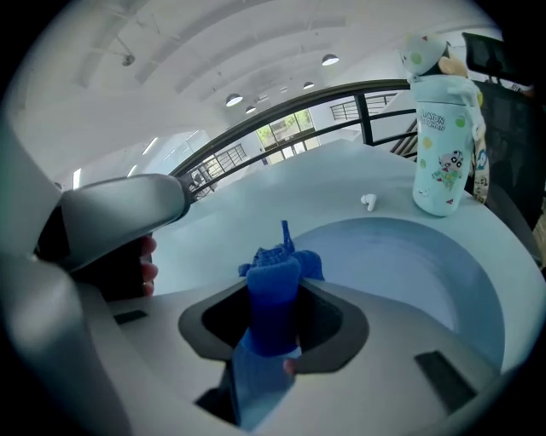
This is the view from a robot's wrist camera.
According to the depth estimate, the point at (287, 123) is 516.9 cm from the camera.
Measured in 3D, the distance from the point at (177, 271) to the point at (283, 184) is 36.6 cm.
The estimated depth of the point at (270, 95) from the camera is 435.7 cm.
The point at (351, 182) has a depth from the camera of 24.0 cm.
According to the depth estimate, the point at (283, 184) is 37.0 cm from the camera.
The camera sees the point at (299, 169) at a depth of 41.2 cm.
